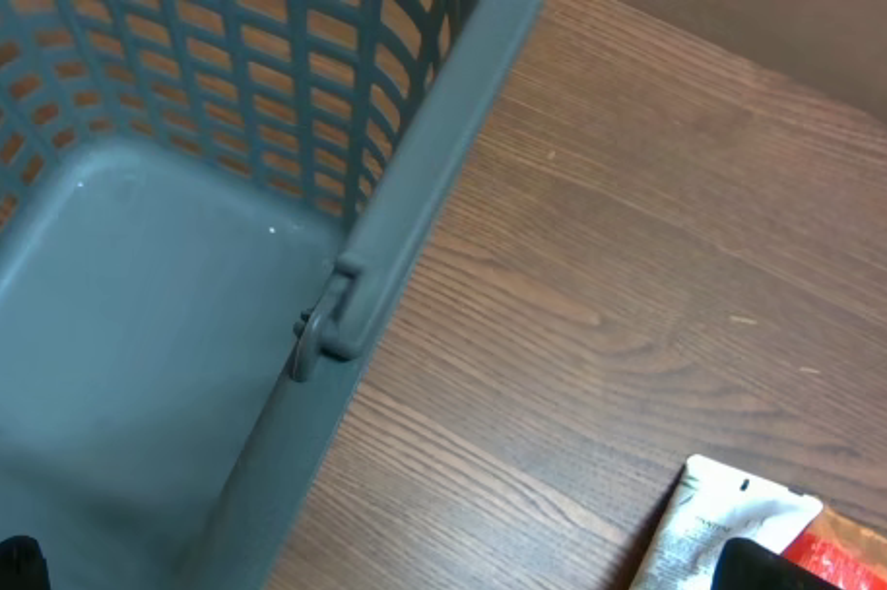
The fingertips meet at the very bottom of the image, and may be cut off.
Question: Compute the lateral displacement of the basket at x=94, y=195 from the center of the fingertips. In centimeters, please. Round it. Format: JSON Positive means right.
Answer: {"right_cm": -19}

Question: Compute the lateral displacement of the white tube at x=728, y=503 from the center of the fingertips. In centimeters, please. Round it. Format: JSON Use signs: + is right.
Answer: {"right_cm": 21}

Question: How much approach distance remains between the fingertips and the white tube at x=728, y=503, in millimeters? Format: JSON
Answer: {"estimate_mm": 220}

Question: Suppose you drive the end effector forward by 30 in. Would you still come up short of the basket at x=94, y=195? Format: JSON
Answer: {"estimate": false}

